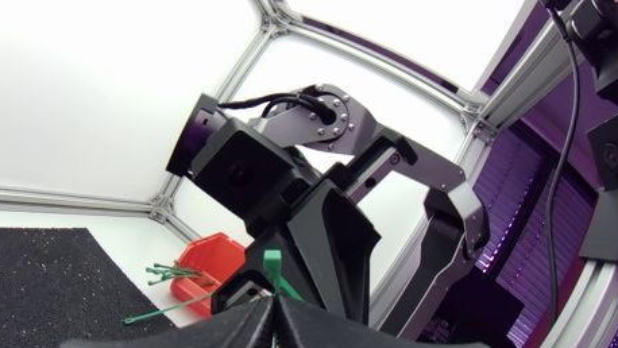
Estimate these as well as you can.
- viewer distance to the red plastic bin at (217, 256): 77.8 cm
